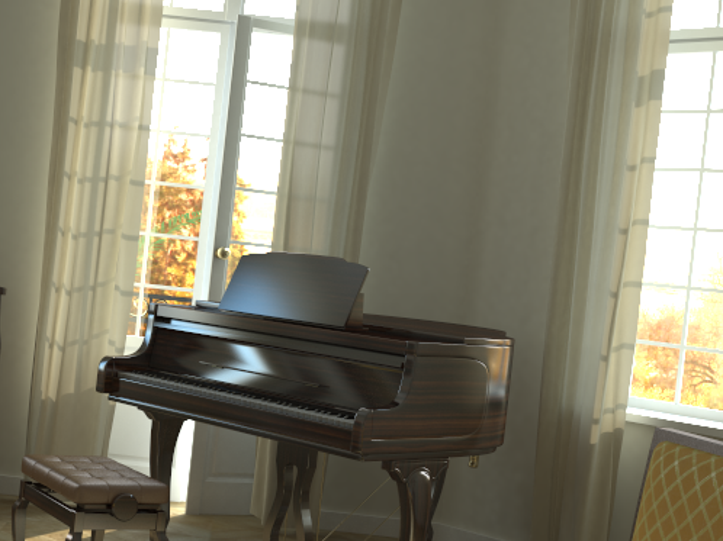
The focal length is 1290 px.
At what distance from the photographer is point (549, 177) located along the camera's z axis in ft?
21.9

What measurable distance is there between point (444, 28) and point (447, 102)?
15.5 inches

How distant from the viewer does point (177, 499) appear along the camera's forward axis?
714 cm

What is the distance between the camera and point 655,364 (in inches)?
260

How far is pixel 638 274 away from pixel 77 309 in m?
2.80

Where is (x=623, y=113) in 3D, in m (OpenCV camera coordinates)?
(1.22, -0.74, 6.23)

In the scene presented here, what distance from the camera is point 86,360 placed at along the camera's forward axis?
6665 millimetres

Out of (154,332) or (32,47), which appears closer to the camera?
(154,332)

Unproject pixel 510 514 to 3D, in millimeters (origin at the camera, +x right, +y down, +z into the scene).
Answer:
(752, 1246, 6691)

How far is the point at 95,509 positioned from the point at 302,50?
304cm

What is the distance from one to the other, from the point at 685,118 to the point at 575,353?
130cm

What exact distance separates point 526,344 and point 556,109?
1205 mm

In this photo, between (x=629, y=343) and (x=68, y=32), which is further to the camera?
(x=68, y=32)

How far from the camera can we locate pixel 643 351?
6.64 meters

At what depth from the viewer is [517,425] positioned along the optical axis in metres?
6.70

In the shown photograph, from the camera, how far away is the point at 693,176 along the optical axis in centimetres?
654

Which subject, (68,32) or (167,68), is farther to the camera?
(167,68)

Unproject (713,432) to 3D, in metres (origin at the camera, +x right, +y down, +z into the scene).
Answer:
(1.57, 0.73, 5.98)

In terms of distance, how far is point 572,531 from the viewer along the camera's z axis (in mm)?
6201

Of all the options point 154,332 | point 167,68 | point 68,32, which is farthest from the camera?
point 167,68

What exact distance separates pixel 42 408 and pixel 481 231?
249 cm

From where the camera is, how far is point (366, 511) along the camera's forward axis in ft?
22.7

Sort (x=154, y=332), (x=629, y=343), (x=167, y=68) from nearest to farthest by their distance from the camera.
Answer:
(x=154, y=332) < (x=629, y=343) < (x=167, y=68)
